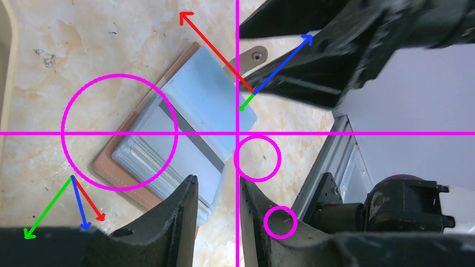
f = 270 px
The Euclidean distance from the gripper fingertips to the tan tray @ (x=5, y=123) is 4.7 inches.
